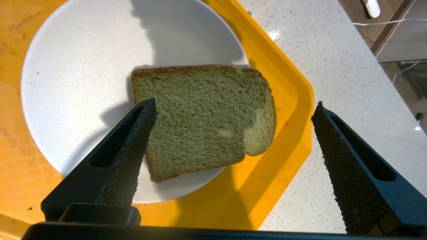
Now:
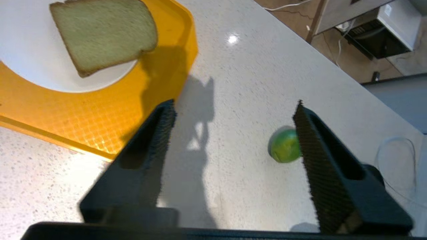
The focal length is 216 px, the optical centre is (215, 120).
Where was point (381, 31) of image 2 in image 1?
out of view
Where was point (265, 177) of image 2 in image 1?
out of view
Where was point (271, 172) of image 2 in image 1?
out of view
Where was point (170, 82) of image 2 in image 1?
[266, 191]
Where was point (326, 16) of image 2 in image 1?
[393, 44]
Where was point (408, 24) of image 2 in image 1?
out of view
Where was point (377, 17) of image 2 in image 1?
out of view
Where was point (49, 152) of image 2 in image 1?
out of view
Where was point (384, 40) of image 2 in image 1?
out of view
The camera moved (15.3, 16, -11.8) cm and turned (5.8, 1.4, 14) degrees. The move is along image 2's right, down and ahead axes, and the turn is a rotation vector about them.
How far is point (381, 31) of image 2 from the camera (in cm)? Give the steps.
Same point in image 1: out of view, so can't triangulate
Depth ≈ 159.7 cm
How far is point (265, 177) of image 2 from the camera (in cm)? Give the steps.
Same point in image 1: out of view, so can't triangulate
Depth ≈ 48.3 cm
